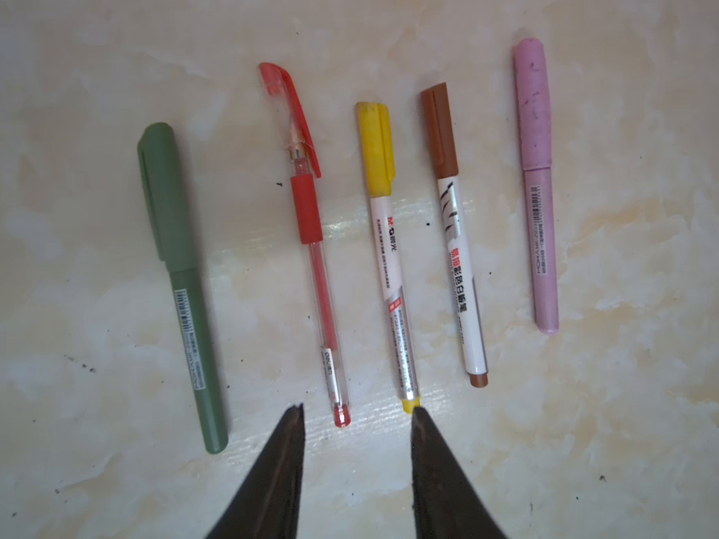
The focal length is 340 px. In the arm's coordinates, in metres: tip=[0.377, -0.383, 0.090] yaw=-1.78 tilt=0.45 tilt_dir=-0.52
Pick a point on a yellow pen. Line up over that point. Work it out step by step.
Yellow pen: pixel (372, 112)
Going straight down, the gripper lands at: (331, 334)
Error right in the image ≈ 0.018 m
Error up in the image ≈ 0.097 m
Image right, in the arm's axes = (cos(yaw), sin(yaw)) = (cos(-1.78), sin(-1.78)) = (-0.208, -0.978)
Image up, in the arm's axes = (-sin(yaw), cos(yaw)) = (0.978, -0.208)
Move = error right * image right + error up * image up = 0.018 * (-0.208, -0.978) + 0.097 * (0.978, -0.208) = (0.091, -0.038) m
New position = tip + move = (0.377, -0.383) + (0.091, -0.038) = (0.468, -0.421) m
Distance to move = sqrt(0.091^2 + (-0.038)^2) = 0.099 m
Lined up already (within 0.02 m)? 0.099 >= 0.02, so no
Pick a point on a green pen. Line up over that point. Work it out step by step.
Green pen: pixel (162, 180)
Going straight down, the gripper lands at: (331, 334)
Error right in the image ≈ -0.070 m
Error up in the image ≈ 0.067 m
Image right, in the arm's axes = (cos(yaw), sin(yaw)) = (cos(-1.78), sin(-1.78)) = (-0.208, -0.978)
Image up, in the arm's axes = (-sin(yaw), cos(yaw)) = (0.978, -0.208)
Move = error right * image right + error up * image up = -0.070 * (-0.208, -0.978) + 0.067 * (0.978, -0.208) = (0.080, 0.055) m
New position = tip + move = (0.377, -0.383) + (0.080, 0.055) = (0.457, -0.328) m
Distance to move = sqrt(0.080^2 + 0.055^2) = 0.097 m
Lined up already (within 0.02 m)? 0.097 >= 0.02, so no
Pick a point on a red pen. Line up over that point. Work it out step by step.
Red pen: pixel (287, 110)
Going straight down, the gripper lands at: (331, 334)
Error right in the image ≈ -0.019 m
Error up in the image ≈ 0.099 m
Image right, in the arm's axes = (cos(yaw), sin(yaw)) = (cos(-1.78), sin(-1.78)) = (-0.208, -0.978)
Image up, in the arm's axes = (-sin(yaw), cos(yaw)) = (0.978, -0.208)
Move = error right * image right + error up * image up = -0.019 * (-0.208, -0.978) + 0.099 * (0.978, -0.208) = (0.101, -0.002) m
New position = tip + move = (0.377, -0.383) + (0.101, -0.002) = (0.478, -0.385) m
Distance to move = sqrt(0.101^2 + (-0.002)^2) = 0.101 m
Lined up already (within 0.02 m)? 0.101 >= 0.02, so no
